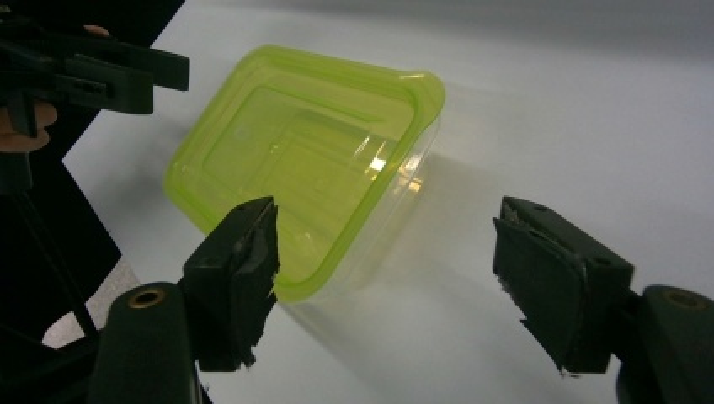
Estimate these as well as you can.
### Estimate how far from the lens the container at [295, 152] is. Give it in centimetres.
23.6

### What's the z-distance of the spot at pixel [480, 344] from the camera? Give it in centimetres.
15.1

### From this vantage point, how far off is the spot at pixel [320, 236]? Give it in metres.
0.209

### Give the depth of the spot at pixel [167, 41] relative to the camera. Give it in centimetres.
42.9

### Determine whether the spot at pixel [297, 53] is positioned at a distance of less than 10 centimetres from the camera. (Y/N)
N.

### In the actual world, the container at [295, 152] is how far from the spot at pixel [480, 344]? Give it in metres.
0.154

